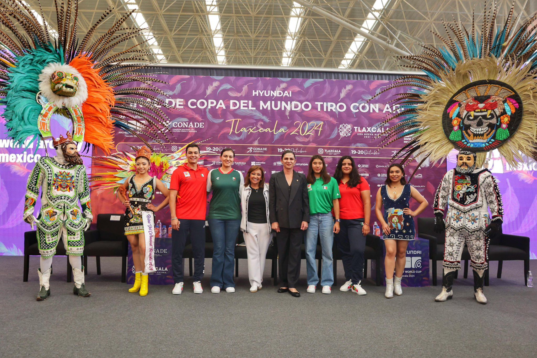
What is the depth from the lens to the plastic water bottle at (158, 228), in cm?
473.4
